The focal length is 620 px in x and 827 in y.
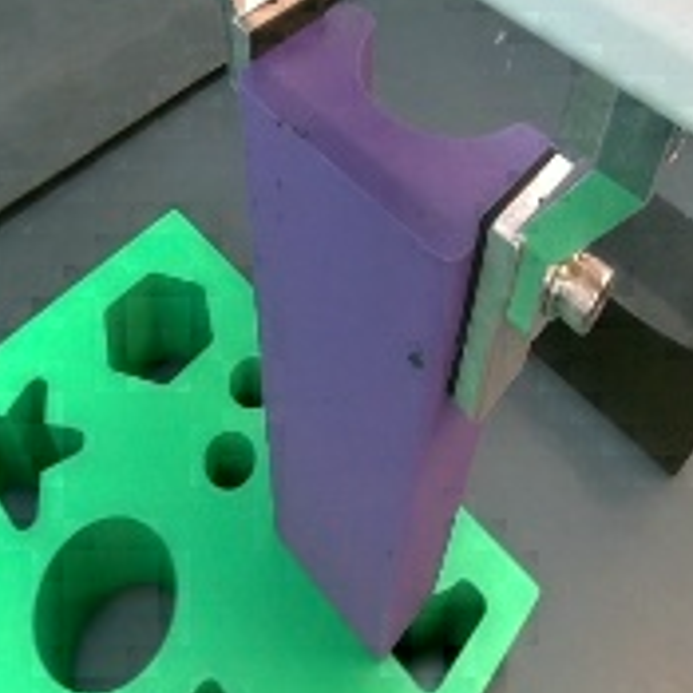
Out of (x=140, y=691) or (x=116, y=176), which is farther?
(x=116, y=176)

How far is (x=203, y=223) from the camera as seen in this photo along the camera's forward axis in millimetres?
398

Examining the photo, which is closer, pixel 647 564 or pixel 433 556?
pixel 433 556

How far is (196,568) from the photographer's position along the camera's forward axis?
23.7 centimetres

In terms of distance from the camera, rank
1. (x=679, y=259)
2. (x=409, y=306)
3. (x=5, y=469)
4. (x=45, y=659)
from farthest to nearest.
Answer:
(x=679, y=259)
(x=5, y=469)
(x=45, y=659)
(x=409, y=306)

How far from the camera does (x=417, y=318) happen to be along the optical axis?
122 millimetres

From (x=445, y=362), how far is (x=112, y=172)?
0.35 m

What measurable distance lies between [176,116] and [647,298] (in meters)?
0.33

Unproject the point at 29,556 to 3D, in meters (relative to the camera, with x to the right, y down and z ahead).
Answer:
(-0.123, 0.061, 0.235)

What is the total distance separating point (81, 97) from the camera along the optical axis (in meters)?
0.41

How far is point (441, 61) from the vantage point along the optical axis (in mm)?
501

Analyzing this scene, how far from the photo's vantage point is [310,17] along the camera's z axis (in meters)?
0.14

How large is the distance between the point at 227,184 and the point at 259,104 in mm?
295

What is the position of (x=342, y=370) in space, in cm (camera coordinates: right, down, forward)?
(-0.1, 0.4, 15.1)

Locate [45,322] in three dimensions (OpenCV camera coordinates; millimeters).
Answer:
(-142, -8, 291)

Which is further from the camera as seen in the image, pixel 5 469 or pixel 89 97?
pixel 89 97

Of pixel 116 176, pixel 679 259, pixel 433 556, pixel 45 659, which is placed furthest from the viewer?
pixel 116 176

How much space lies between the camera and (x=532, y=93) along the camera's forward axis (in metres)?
0.49

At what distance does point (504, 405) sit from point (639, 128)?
0.26 metres

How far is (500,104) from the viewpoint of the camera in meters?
0.48

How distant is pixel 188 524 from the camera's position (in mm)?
246

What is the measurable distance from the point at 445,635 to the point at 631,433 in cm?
14.3

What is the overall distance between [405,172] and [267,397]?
8.6 cm
